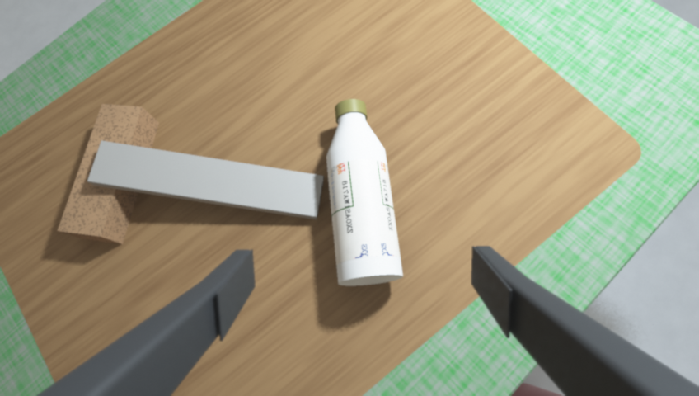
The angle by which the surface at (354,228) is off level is 16 deg.
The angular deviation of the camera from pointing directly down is 19 deg.
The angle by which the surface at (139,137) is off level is 90 deg.
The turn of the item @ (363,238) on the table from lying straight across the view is 84 deg.
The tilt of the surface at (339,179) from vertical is 54 deg.
